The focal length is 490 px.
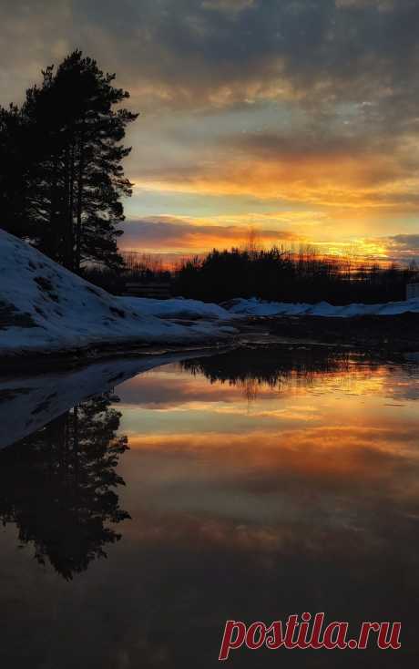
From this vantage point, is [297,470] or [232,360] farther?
[232,360]

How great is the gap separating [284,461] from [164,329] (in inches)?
406

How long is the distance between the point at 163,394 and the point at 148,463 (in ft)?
8.60

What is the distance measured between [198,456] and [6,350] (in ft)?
18.5

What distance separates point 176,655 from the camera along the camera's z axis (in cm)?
145

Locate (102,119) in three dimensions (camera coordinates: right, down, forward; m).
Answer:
(-4.80, -9.62, 22.05)

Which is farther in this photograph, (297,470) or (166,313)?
(166,313)

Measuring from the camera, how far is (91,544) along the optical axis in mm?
2143

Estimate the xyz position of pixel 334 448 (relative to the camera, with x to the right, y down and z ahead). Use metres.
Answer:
(0.92, 0.84, 3.60)

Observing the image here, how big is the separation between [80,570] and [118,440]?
74.8 inches

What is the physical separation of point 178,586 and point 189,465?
1.42 metres

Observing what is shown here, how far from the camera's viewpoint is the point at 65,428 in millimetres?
4098

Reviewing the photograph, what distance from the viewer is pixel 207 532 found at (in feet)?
7.34

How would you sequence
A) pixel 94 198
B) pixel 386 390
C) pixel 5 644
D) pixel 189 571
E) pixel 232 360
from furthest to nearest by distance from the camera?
pixel 94 198, pixel 232 360, pixel 386 390, pixel 189 571, pixel 5 644

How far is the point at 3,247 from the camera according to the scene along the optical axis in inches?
444

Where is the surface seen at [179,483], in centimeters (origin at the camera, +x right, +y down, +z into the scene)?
(-17, 87, 288)

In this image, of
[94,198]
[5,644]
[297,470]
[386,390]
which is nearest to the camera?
[5,644]

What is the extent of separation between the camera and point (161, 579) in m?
1.83

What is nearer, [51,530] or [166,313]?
[51,530]

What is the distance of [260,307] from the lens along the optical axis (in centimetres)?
3966

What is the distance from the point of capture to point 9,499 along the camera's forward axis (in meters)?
2.66

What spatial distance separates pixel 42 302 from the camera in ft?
34.1

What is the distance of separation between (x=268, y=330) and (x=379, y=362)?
10516 mm
